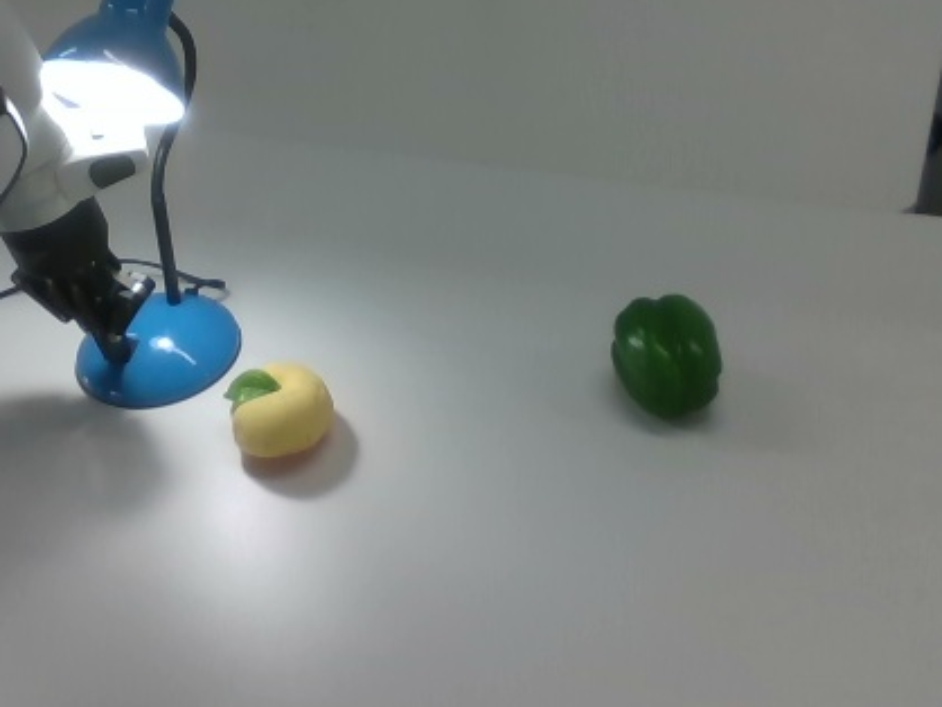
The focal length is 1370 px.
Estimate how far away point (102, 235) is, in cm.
101.7
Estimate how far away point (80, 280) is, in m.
1.034
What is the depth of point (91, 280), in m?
1.030
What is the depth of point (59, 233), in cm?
98.2
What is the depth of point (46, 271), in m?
1.001
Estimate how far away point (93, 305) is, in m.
1.050
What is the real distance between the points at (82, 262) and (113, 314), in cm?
8.6
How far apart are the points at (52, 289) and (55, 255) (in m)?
0.065
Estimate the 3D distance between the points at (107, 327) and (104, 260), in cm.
7.6
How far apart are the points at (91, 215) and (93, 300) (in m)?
0.082
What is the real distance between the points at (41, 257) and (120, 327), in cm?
9.9
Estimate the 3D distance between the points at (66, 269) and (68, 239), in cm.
2.6
